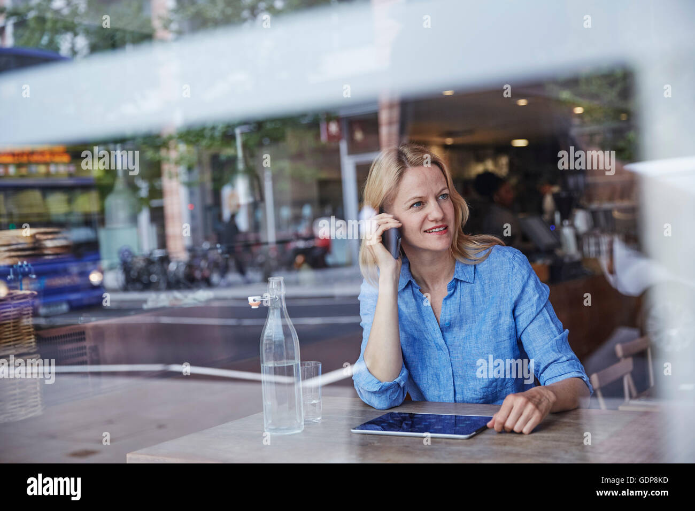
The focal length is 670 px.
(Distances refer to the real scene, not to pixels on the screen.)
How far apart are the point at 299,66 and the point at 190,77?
5.47ft

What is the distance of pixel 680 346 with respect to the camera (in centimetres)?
515

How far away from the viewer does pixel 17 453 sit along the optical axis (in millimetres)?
3881

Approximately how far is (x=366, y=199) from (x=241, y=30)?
8.07 m

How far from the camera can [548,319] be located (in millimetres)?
1756

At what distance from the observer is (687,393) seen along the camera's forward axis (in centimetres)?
430

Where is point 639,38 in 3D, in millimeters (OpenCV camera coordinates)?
(2471, -1842, 5664)

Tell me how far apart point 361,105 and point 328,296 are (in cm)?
294

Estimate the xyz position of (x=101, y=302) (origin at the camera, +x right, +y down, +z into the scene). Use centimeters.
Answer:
(-288, 55, 781)

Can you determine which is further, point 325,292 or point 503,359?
point 325,292

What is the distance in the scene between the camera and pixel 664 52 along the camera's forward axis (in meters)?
5.10

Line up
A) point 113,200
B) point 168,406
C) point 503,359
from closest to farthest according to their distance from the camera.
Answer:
point 503,359 < point 168,406 < point 113,200

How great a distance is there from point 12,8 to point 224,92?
2921 millimetres

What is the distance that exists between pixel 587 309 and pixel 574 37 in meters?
3.32

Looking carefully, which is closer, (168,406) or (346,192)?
(168,406)

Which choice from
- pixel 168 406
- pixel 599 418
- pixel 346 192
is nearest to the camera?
pixel 599 418

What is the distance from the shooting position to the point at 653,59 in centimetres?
525

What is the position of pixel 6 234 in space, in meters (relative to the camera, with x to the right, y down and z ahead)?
(-2.68, -0.16, 5.24)

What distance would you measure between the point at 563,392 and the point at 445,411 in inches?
11.0

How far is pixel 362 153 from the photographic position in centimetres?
1121

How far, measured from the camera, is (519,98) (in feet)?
26.2

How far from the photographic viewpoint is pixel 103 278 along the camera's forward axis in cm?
873

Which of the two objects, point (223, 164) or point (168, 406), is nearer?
point (168, 406)
